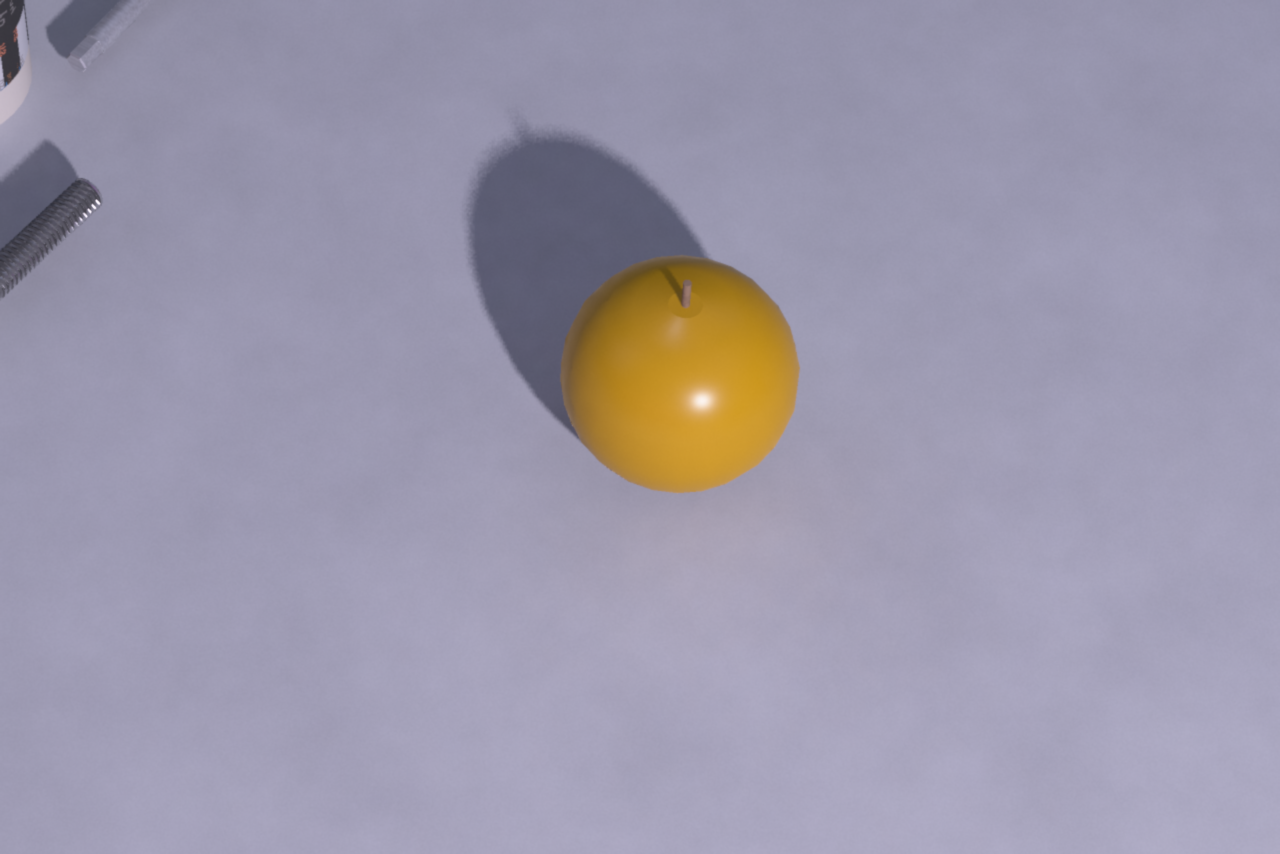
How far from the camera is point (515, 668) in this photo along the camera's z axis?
1.184 meters

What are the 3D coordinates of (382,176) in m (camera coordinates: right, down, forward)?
(-0.085, -0.082, 1.300)

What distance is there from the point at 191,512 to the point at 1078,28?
359 mm

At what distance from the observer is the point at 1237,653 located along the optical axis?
1.199 m

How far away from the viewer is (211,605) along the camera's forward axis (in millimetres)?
1194

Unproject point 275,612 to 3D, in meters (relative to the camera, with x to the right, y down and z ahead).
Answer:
(-0.110, 0.056, 1.193)

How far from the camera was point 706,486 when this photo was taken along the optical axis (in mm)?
1202

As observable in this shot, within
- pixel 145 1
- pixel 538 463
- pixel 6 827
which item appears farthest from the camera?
pixel 145 1

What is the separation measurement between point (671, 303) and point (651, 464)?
0.049 meters

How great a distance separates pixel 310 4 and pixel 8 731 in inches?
12.03

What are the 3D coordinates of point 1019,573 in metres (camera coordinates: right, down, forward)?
(0.117, 0.045, 1.214)

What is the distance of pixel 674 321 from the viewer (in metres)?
1.182

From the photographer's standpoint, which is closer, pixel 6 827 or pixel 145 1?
pixel 6 827

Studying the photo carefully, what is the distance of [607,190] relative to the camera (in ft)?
4.268

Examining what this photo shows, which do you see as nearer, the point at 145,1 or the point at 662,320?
the point at 662,320

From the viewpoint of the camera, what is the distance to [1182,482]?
1.238 metres

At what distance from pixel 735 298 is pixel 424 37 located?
0.202 meters

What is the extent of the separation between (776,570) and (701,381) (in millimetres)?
71

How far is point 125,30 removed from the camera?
1324 mm

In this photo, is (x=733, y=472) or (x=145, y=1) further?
(x=145, y=1)

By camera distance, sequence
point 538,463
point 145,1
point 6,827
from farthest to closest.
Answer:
point 145,1 → point 538,463 → point 6,827

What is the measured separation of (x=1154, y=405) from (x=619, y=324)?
0.607 ft

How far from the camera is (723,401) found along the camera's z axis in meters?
1.179
